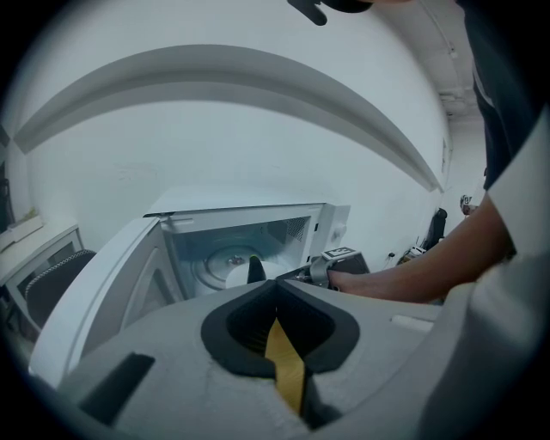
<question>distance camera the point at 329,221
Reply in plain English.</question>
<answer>Depth: 12.4 in.</answer>
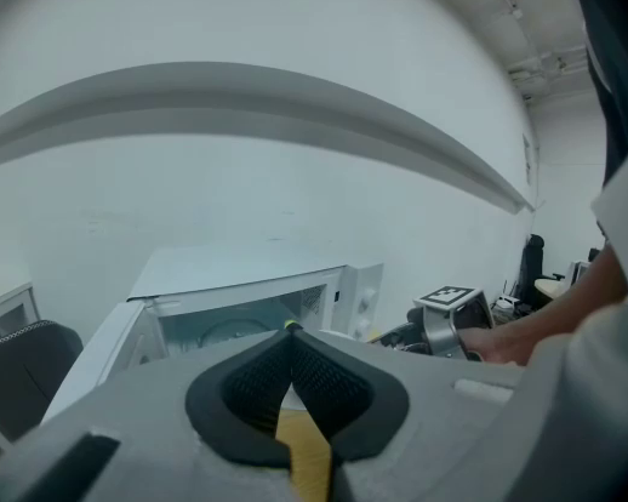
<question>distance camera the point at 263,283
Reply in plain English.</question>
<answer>Depth: 10.2 in.</answer>
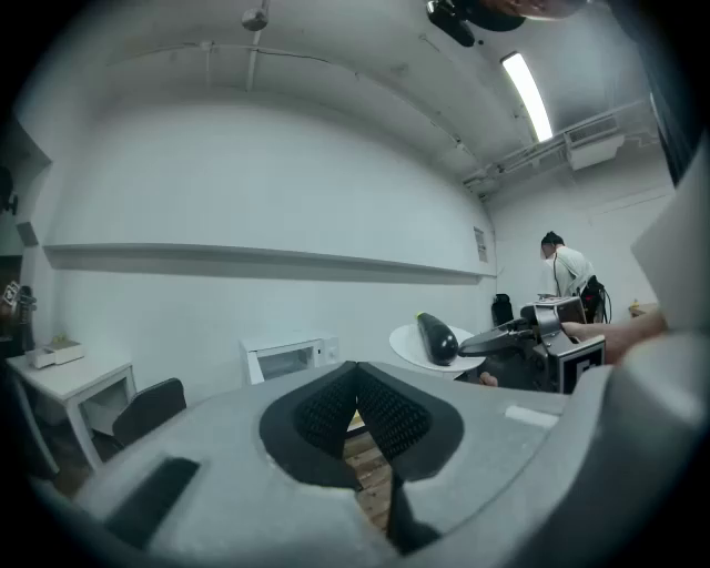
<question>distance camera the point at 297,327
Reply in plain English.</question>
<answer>Depth: 42.0 in.</answer>
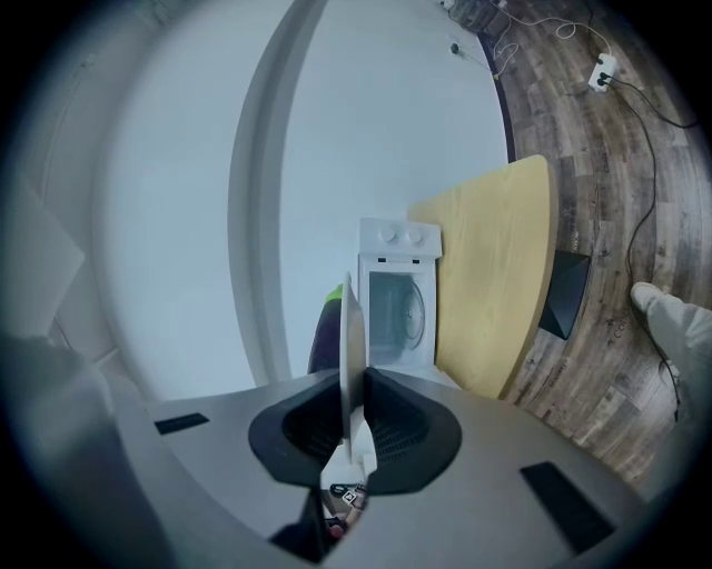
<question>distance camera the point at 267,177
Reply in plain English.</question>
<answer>Depth: 25.0 in.</answer>
